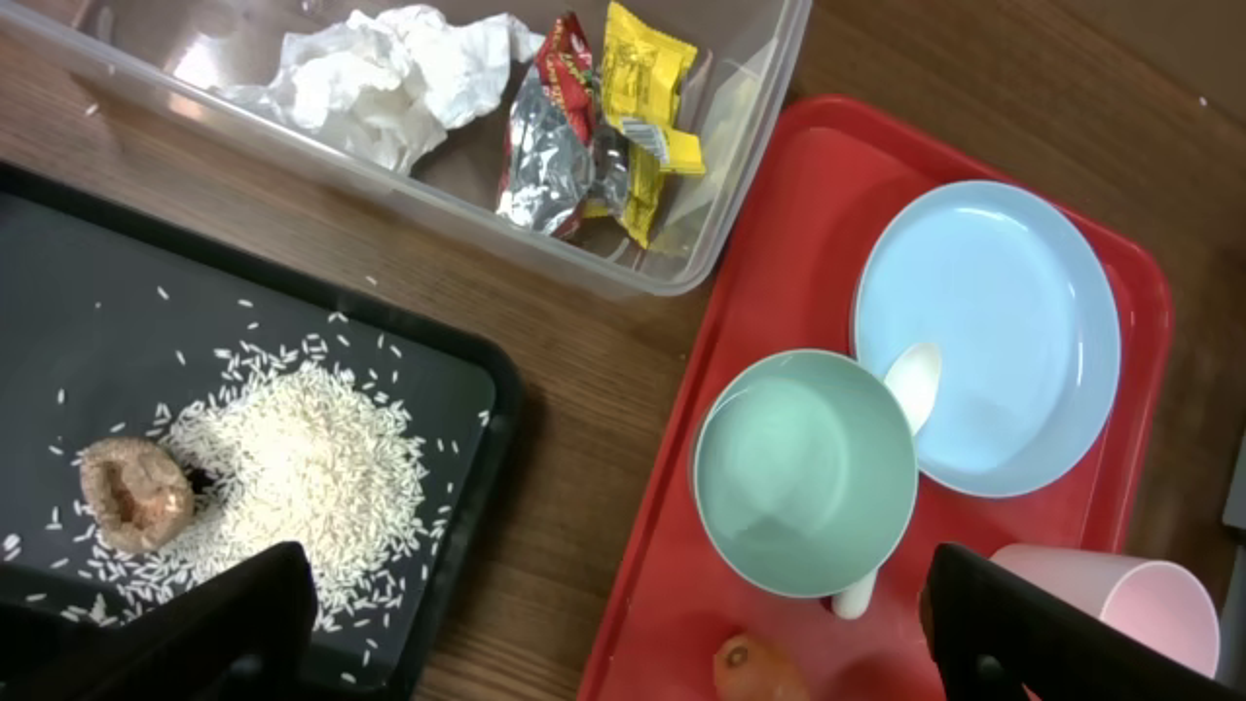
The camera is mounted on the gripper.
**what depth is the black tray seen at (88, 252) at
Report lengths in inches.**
11.2 inches

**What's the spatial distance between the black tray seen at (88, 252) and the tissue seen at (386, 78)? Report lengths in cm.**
16.1 centimeters

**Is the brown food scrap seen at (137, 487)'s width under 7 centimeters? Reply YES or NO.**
YES

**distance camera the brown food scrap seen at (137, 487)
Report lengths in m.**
0.263 meters

